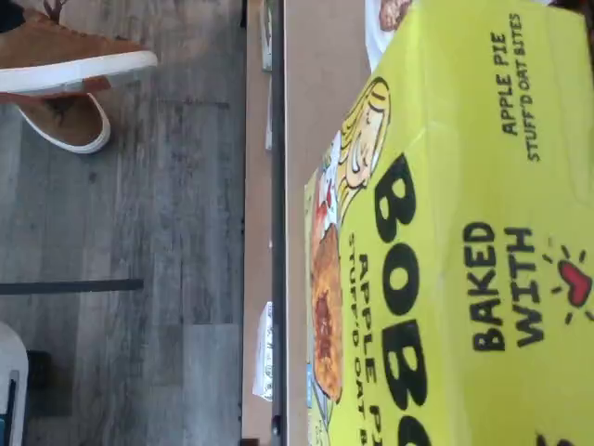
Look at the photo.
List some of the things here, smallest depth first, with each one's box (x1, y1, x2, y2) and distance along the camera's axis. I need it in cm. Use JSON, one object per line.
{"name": "yellow snack box", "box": [304, 0, 594, 446], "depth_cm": 13.0}
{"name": "black metal bar", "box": [271, 0, 288, 446], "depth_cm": 27.0}
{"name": "white package", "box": [365, 0, 394, 72], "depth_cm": 29.3}
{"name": "white chair", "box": [0, 322, 29, 446], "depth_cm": 65.1}
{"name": "white plastic wrapper", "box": [252, 302, 273, 401], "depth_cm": 73.0}
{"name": "brown shoe", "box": [0, 9, 158, 100], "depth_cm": 87.6}
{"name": "black metal bar", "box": [0, 279, 144, 295], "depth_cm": 97.1}
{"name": "brown shoe", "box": [19, 94, 110, 154], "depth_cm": 97.8}

